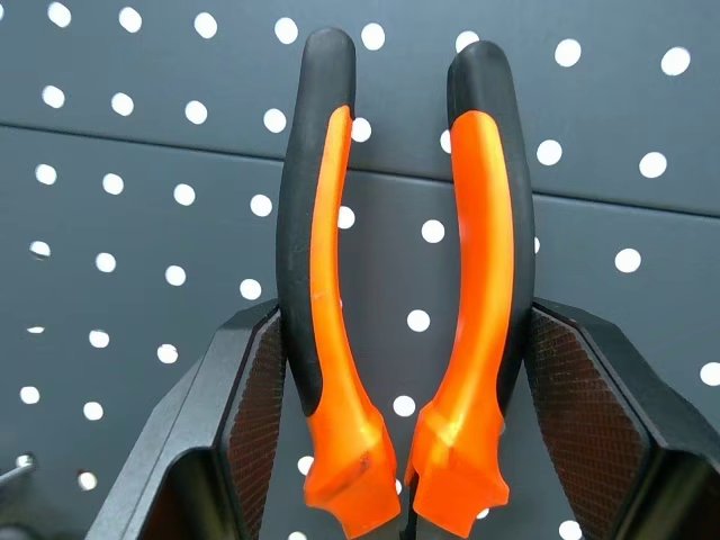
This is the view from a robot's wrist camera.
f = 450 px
Give a pixel on the pliers, and its distance along the optical axis in inches. Not visible? Then just say "NOT_FOUND".
(483,281), 3.4 inches
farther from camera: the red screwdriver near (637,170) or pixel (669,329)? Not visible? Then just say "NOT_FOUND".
NOT_FOUND
